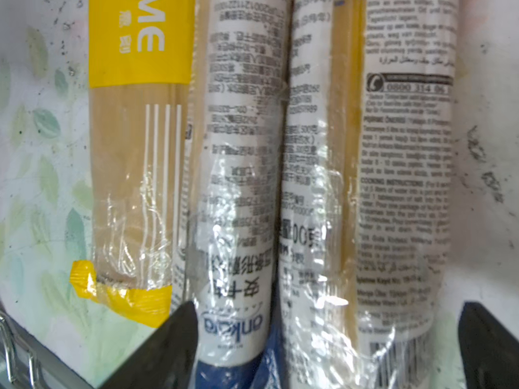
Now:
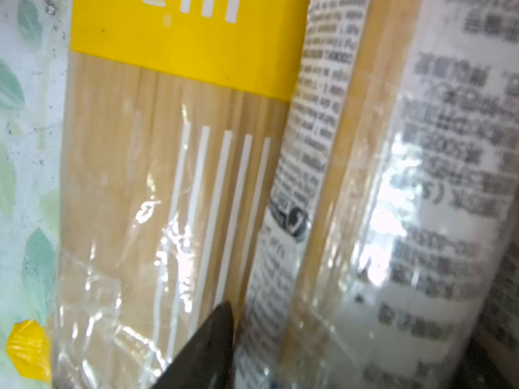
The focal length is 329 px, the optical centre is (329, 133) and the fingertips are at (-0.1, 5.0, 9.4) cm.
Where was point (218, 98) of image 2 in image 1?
[161, 89]
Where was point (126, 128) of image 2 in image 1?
[120, 119]
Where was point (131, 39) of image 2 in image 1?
[117, 73]
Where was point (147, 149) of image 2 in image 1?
[131, 125]
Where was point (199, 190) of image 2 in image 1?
[157, 139]
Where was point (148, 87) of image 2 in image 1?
[128, 94]
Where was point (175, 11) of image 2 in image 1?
[135, 52]
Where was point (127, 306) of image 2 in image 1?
[130, 215]
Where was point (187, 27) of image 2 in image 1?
[142, 58]
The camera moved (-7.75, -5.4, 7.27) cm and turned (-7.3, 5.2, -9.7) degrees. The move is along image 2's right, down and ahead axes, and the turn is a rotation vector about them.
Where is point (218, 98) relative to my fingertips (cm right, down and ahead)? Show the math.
Same point in image 1: (161, 89)
Lens distortion: small
Without the rotation = (161, 89) rotated by (7.3, -5.2, 9.7) degrees = (130, 9)
Disparity in y = 9 − 98 = -89 px
Pixels from centre = 9 − 133 = -124 px
Depth = (focal length × move down − pixels from centre × move ahead) ÷ disparity = (329 × (-5.4) − (-124) × 7.27) ÷ (-89) = (-1776.6 − (-901.48)) ÷ (-89) = -875.12 ÷ (-89) = 9.8 cm
Right of the camera = (x − centre x) × depth ÷ focal length = (218 − 329) × 9.8 ÷ 329 = -3.3 cm
Down from the camera = (y − centre y) × depth ÷ focal length = (98 − 133) × 9.8 ÷ 329 = -1.0 cm
From the fingertips = (right, down, depth) − fingertips = (-3.3, -1.0, 9.8) − (-0.1, 5.0, 9.4) = (-3.2, -6.0, 0.4) cm
Is that point where the fingertips would close? no
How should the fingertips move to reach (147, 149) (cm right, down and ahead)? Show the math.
Same point in image 1: (131, 125)
Lens distortion: small
Without the rotation = (131, 125) rotated by (7.3, -5.2, 9.7) degrees = (92, 42)
Disparity in y = 42 − 149 = -107 px
Pixels from centre = 42 − 133 = -91 px
Depth = (focal length × move down − pixels from centre × move ahead) ÷ disparity = (329 × (-5.4) − (-91) × 7.27) ÷ (-107) = (-1776.6 − (-661.57)) ÷ (-107) = -1115.03 ÷ (-107) = 10.4 cm
Right of the camera = (x − centre x) × depth ÷ focal length = (147 − 329) × 10.4 ÷ 329 = -5.8 cm
Down from the camera = (y − centre y) × depth ÷ focal length = (149 − 133) × 10.4 ÷ 329 = 0.5 cm
From the fingertips = (right, down, depth) − fingertips = (-5.8, 0.5, 10.4) − (-0.1, 5.0, 9.4) = (-5.7, -4.5, 1.0) cm
Is that point where the fingertips would close? no
